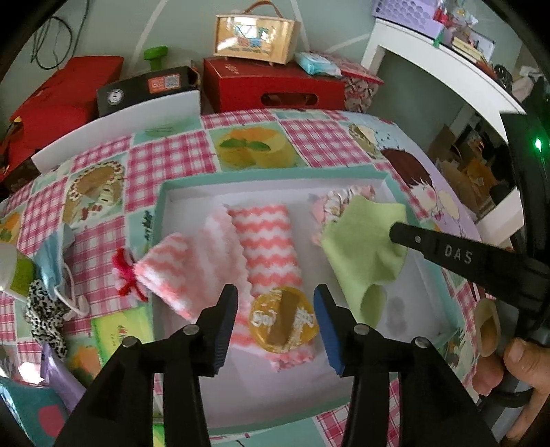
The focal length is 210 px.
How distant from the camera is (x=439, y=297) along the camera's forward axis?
0.196m

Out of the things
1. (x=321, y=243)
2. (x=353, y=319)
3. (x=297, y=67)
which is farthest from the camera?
(x=297, y=67)

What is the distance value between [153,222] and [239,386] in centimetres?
15.9

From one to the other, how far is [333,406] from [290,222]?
180mm

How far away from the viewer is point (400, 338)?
6.82 inches

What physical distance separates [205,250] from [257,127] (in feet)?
0.761

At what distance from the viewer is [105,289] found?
0.513ft

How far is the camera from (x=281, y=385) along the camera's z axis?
143 millimetres

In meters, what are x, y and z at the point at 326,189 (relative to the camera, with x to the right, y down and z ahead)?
(0.065, -0.059, 0.254)

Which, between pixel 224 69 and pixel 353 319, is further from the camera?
pixel 224 69

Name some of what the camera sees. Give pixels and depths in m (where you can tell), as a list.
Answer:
- blue face mask [51,254]
- leopard-print scrap [43,316]
- gold foil disc [283,319]: 0.144 m
- shallow tray [161,206]: 0.185 m

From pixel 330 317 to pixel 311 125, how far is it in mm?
338

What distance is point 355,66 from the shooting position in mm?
488

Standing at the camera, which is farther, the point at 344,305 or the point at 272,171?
the point at 272,171

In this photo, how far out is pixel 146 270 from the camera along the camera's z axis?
12.5cm

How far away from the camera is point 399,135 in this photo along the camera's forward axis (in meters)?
0.387

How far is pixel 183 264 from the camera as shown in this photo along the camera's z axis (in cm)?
14.8

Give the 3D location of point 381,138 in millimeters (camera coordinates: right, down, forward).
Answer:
(217, -199, 356)
